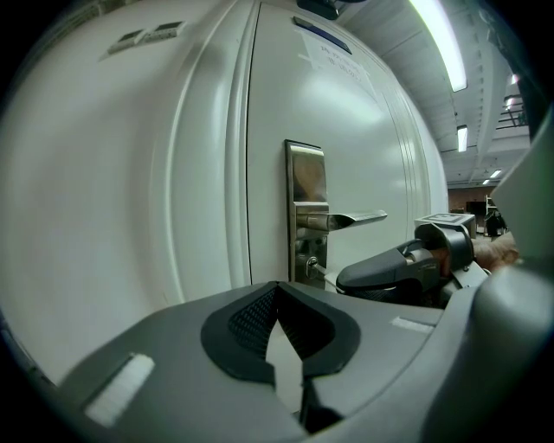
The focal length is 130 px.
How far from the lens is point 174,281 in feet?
0.37

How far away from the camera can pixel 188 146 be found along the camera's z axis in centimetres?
11.7

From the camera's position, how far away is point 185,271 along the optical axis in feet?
0.39

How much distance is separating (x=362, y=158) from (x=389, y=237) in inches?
9.58

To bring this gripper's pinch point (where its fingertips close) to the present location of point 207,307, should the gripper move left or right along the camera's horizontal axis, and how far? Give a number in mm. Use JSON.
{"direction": "left", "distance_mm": 47}

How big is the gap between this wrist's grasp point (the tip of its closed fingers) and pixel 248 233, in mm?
83

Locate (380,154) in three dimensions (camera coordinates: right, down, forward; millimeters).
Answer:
(287, -182, 285)

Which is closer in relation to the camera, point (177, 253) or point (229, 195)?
point (177, 253)

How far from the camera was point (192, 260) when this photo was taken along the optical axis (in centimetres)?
12.5

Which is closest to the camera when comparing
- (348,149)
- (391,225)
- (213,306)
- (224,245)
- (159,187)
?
(213,306)

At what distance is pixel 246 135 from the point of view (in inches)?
6.33

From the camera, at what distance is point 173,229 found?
4.47 inches

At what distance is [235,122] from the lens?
0.487 ft

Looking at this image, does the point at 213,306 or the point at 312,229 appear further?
the point at 312,229

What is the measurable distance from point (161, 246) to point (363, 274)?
20.4cm

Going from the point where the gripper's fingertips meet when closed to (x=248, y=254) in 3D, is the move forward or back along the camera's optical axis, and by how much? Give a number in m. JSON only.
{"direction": "forward", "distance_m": 0.059}

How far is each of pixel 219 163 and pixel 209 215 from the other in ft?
0.21

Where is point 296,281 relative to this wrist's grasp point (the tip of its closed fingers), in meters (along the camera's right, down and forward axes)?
(0.022, 0.042, 0.079)

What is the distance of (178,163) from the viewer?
11.3 cm

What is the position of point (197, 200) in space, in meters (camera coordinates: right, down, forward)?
(-0.086, -0.021, 0.128)

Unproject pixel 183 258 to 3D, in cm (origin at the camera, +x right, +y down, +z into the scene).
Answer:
(-10.0, 4.1, 11.9)

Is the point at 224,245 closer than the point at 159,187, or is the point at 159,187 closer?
the point at 159,187

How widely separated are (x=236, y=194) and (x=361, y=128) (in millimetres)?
341

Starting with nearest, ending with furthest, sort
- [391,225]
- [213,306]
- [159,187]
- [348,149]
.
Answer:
[213,306] → [159,187] → [348,149] → [391,225]

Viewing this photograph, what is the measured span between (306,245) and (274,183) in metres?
0.10

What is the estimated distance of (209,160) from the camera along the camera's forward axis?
0.13 m

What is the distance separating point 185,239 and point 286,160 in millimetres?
166
